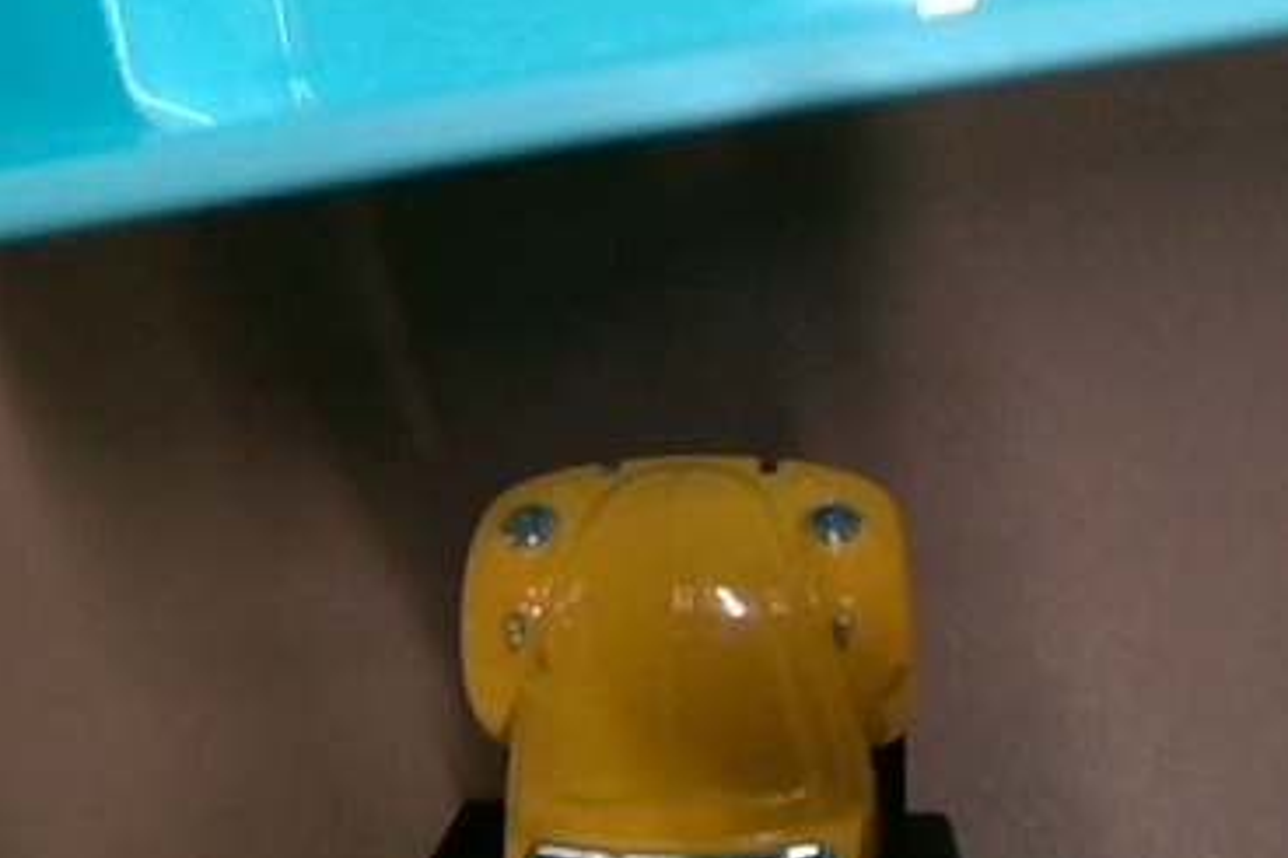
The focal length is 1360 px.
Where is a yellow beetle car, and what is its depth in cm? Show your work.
Pixel: (687, 625)
Edges: (509, 852), (876, 852)
Size in the image = 876 - 509 = 367 px
True size ~ 3.6 cm
Distance from the camera = focal length * true size / size in the image = 1360 * 3.6 / 367 = 13.3 cm
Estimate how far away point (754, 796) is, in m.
0.132
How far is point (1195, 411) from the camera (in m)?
0.189
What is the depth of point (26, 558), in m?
0.193
